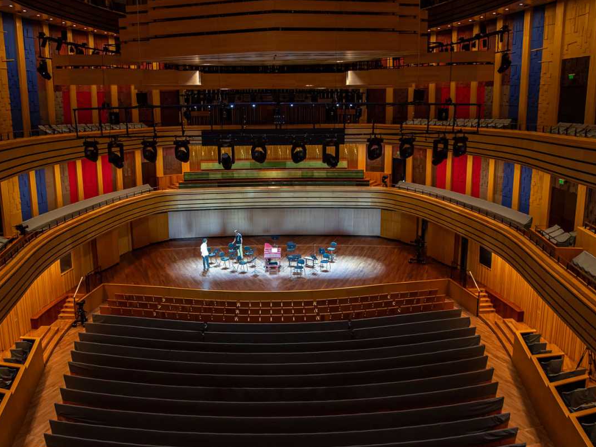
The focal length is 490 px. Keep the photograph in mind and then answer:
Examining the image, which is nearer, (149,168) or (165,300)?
(165,300)

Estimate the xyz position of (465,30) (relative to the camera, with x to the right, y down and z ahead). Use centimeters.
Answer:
(550, -639, 1643)

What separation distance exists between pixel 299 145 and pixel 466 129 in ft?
18.5

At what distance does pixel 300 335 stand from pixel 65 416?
4.85 meters

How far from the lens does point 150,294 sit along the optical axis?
1321cm

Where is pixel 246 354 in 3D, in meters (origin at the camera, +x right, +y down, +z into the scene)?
(-1.04, 2.60, 9.65)

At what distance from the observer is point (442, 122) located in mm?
15739

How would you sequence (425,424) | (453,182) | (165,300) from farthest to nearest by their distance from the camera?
(453,182) > (165,300) > (425,424)

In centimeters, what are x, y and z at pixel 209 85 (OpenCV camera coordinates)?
(-171, -266, 929)

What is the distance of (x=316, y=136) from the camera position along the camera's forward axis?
16.3 metres

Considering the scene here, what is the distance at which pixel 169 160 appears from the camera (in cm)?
1917

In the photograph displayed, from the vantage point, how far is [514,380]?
1038 centimetres

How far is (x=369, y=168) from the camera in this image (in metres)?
20.1

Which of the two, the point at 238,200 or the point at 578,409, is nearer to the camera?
the point at 578,409

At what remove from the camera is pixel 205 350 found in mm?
10108

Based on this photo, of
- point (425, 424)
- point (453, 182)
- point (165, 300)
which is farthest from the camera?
point (453, 182)

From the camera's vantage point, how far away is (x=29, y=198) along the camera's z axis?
13.0 m

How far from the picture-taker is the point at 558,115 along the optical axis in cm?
1264

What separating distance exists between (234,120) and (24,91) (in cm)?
860

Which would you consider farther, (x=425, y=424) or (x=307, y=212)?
(x=307, y=212)

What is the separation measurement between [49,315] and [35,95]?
6.24 meters

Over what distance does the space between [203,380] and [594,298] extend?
677 cm

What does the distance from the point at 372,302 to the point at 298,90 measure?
5.68 metres
